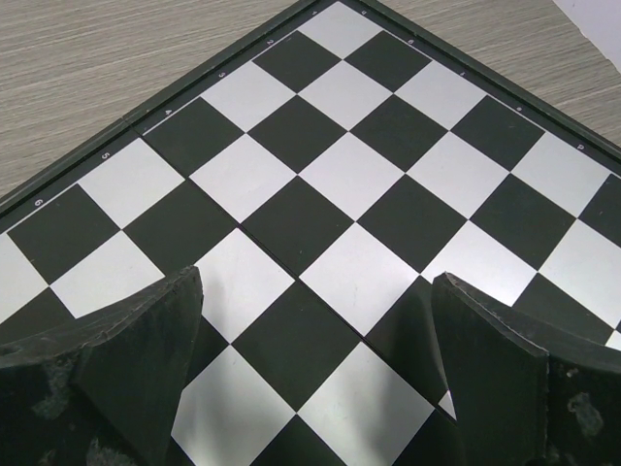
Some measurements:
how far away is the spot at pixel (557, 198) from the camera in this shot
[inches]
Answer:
I'd estimate 7.4 in.
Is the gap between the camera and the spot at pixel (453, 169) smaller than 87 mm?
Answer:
no
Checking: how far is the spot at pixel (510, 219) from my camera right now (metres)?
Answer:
Looks like 0.183 m.
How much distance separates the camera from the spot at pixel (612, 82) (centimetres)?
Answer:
25.3 cm from the camera.
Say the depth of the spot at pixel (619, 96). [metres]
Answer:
About 0.247 m from the camera.
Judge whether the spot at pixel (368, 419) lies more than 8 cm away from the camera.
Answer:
yes
